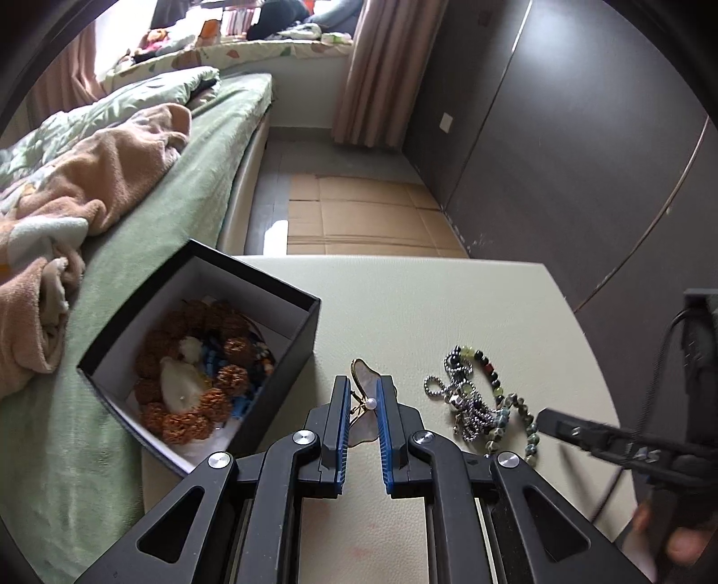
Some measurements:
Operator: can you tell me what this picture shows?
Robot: a black gripper is at a small brooch-like piece with a pearly bead over a pale table, with an open box of beads on the left, more jewelry on the right, and a bed with green bedding beside it.
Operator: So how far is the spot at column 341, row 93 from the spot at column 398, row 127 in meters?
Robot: 0.387 m
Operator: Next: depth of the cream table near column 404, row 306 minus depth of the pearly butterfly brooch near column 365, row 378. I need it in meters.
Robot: By about 0.109 m.
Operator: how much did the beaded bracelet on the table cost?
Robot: i can't tell its price from the photo.
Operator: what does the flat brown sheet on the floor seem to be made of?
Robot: cardboard
